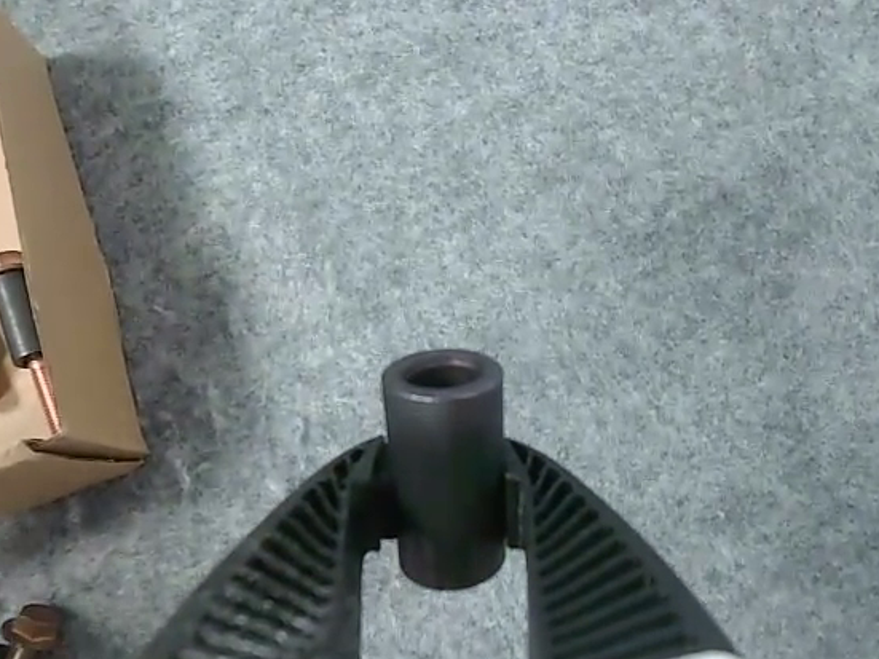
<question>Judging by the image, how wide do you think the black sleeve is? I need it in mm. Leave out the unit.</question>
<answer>19</answer>
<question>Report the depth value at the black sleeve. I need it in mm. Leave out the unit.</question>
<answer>118</answer>
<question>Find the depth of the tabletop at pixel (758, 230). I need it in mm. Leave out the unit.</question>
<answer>274</answer>
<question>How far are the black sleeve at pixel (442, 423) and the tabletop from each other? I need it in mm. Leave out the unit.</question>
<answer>200</answer>
